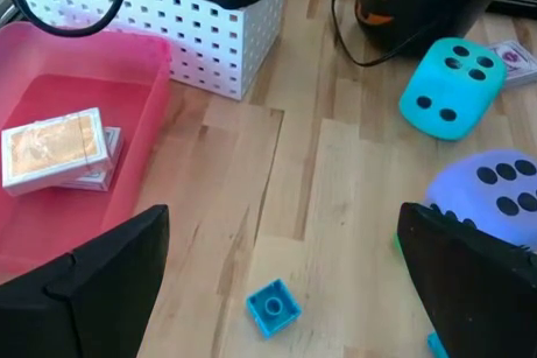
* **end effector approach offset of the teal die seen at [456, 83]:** 27.9 cm
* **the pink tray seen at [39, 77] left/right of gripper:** left
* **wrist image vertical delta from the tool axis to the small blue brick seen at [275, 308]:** down 16.4 cm
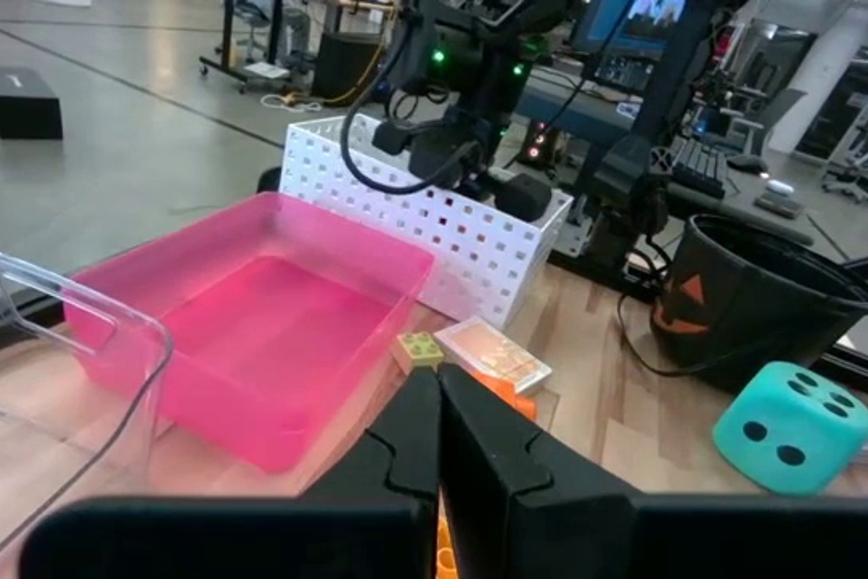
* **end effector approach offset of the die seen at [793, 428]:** 24.5 cm
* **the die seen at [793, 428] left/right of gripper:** right
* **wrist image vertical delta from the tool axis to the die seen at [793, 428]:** down 17.9 cm
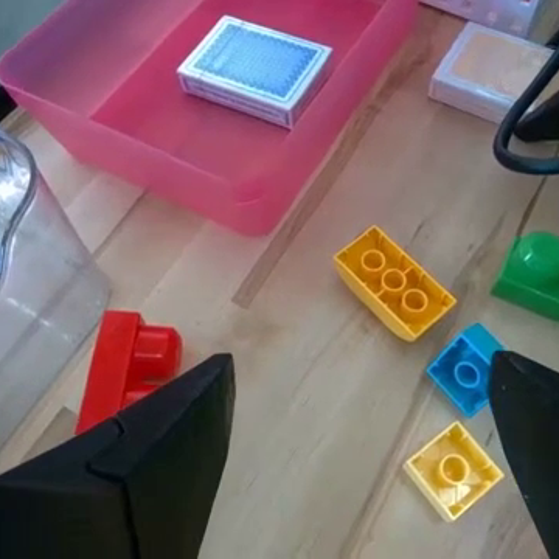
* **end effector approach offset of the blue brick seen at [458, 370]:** 12.4 cm
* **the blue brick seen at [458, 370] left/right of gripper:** right
